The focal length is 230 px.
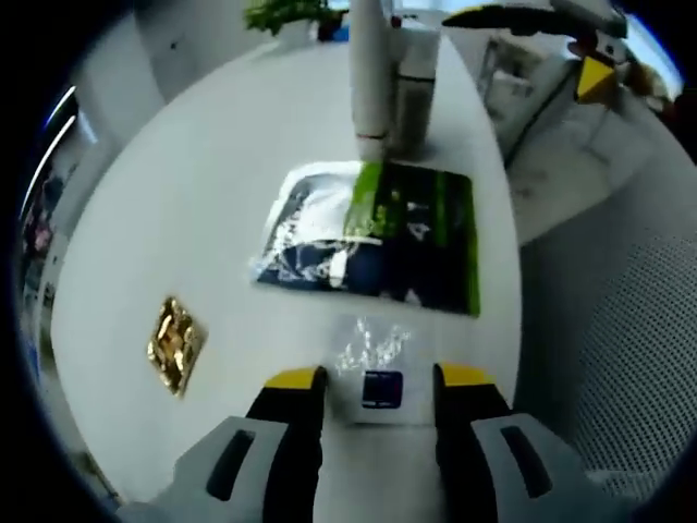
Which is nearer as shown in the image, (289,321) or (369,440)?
(369,440)

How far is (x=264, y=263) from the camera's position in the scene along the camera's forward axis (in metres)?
0.151

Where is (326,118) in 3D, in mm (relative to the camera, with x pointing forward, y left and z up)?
(230, 55, 179)

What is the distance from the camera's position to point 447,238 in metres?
0.154

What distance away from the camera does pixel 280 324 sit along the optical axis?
5.30 inches

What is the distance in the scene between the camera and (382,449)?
103 millimetres

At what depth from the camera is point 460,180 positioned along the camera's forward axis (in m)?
0.177

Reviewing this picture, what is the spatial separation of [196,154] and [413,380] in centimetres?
37.1

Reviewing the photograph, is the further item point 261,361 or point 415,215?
point 415,215

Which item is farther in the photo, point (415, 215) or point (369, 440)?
point (415, 215)

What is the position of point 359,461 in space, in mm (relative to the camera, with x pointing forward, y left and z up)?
(99, 7, -112)

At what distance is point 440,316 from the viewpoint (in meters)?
0.135

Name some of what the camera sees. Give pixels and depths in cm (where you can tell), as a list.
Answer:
- white tube (371, 68)
- table (163, 207)
- grey bottle (415, 87): 12.3 cm
- blue label (382, 390): 11.8 cm
- gold foil sachet (175, 342)

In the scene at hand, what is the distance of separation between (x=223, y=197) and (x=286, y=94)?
0.779ft

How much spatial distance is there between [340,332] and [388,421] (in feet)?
0.197

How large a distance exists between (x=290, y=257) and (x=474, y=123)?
0.261m

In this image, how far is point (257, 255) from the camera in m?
0.154

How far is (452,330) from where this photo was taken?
0.131m
